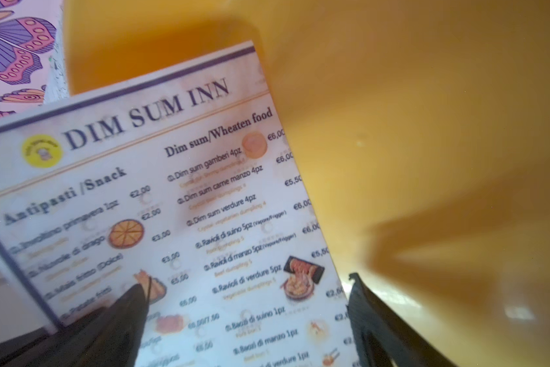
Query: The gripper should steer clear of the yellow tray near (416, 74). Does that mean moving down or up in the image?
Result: Down.
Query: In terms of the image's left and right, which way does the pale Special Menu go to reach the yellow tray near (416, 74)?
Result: Right.
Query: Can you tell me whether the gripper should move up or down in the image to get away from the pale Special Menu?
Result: Down.
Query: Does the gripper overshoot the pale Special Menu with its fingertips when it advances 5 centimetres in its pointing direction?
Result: Yes.
